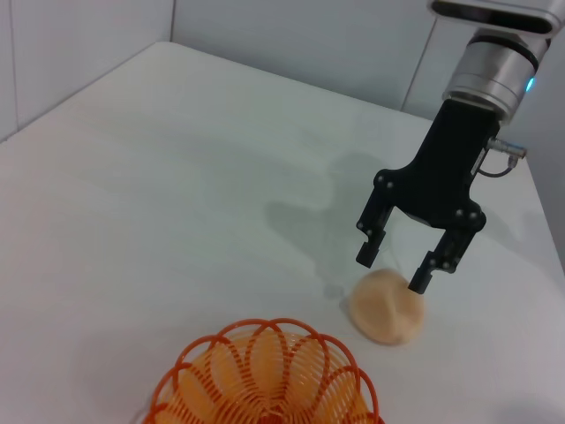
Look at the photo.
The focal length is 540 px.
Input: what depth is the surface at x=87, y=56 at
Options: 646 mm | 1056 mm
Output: 646 mm
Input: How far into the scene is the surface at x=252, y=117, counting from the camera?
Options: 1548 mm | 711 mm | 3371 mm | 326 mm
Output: 711 mm
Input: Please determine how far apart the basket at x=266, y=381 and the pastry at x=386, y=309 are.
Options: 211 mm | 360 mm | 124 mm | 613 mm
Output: 124 mm
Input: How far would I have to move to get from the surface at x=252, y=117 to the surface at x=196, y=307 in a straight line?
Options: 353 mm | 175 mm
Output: 353 mm
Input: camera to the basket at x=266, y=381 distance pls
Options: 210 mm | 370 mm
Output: 370 mm
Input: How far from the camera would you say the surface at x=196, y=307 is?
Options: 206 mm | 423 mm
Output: 423 mm
